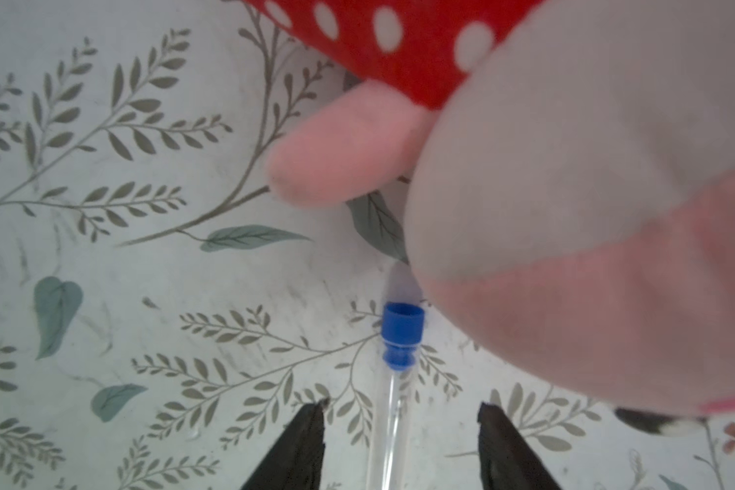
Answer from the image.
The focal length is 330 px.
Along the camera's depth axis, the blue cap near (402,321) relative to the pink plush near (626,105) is farther.
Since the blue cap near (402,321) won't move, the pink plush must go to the left in the image to meet it.
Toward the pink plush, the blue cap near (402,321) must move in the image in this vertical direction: up.
